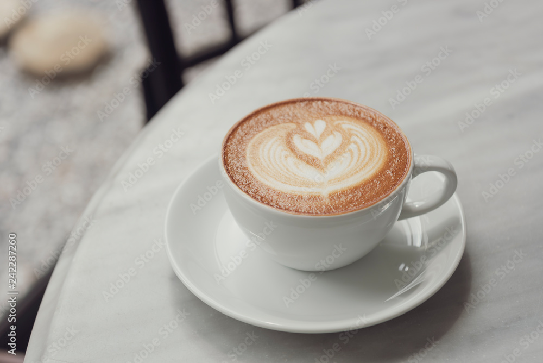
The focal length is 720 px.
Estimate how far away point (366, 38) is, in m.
0.58
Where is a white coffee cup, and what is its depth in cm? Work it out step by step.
Position in the image: (333, 229)
Edge pixels: (248, 237), (452, 194)
Apparent span = √((452 - 248)² + (237 - 194)²) = 208 px
True span ≈ 10.5 cm
Distance = focal length · true span / apparent span = 720 · 10.5 / 208 = 36.3 cm
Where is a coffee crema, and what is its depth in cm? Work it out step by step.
Position in the image: (316, 156)
Edge pixels: (222, 155), (409, 158)
Apparent span = √((409 - 222)² + (158 - 155)²) = 187 px
True span ≈ 10.1 cm
Distance = focal length · true span / apparent span = 720 · 10.1 / 187 = 38.9 cm
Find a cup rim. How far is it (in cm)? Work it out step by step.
Position in the image: (315, 216)
Edge pixels: (219, 162), (412, 163)
Apparent span = √((412 - 219)² + (163 - 162)²) = 193 px
True span ≈ 9.6 cm
Distance = focal length · true span / apparent span = 720 · 9.6 / 193 = 35.8 cm
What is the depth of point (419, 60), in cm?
55.6
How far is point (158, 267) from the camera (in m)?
0.40
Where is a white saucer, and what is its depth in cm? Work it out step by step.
Position in the image: (324, 290)
Edge pixels: (168, 254), (452, 271)
Apparent span = √((452 - 168)² + (271 - 254)²) = 285 px
True span ≈ 15.0 cm
Distance = focal length · true span / apparent span = 720 · 15.0 / 285 = 37.9 cm
